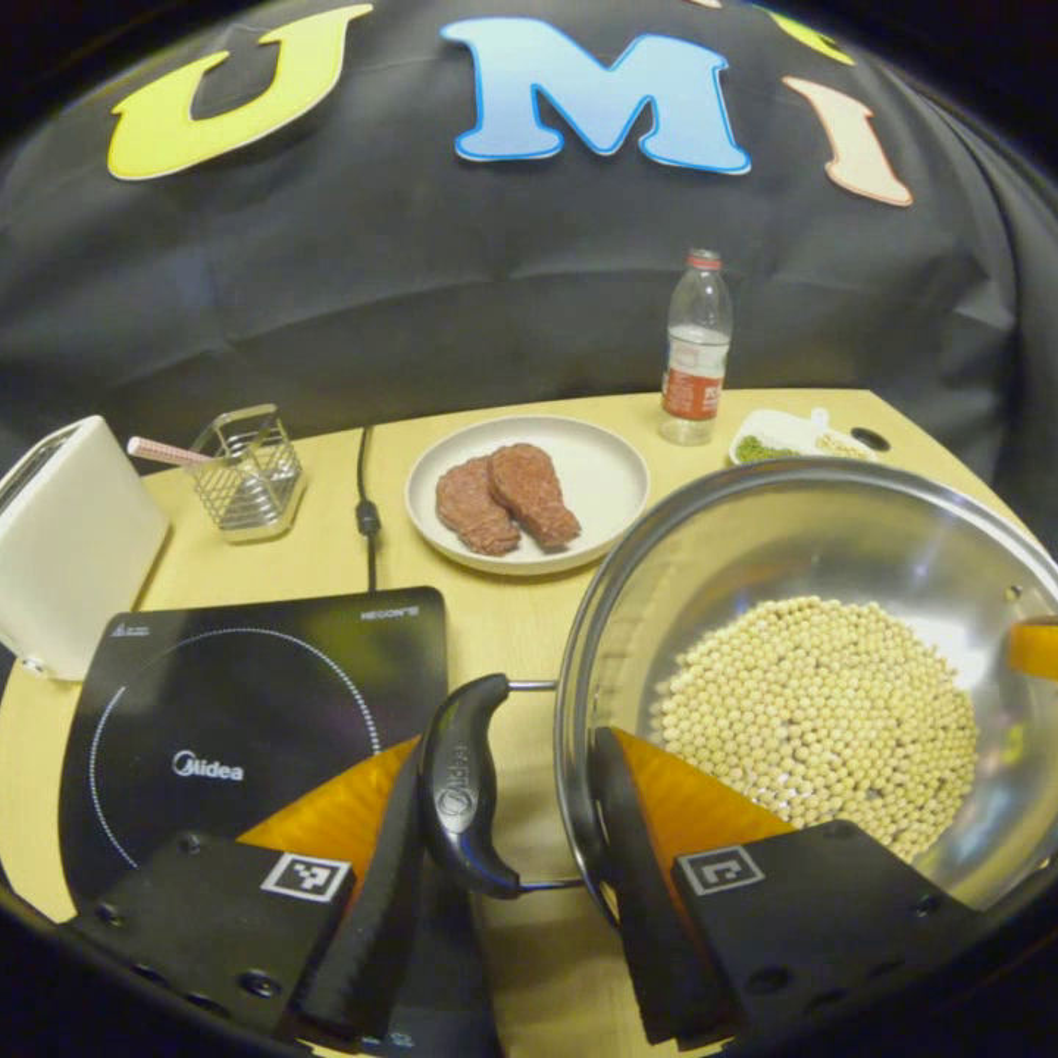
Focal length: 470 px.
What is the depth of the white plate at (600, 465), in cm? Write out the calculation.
Real size ≈ 20.3 cm
Edge pixels: (406, 495), (647, 495)
Apparent size = 647 - 406 = 241 px
Distance from the camera = focal length * real size / apparent size = 470 * 20.3 / 241 = 39.6 cm
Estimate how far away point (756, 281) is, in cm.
44.2
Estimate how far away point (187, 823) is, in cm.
15.0
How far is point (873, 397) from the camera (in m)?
0.529
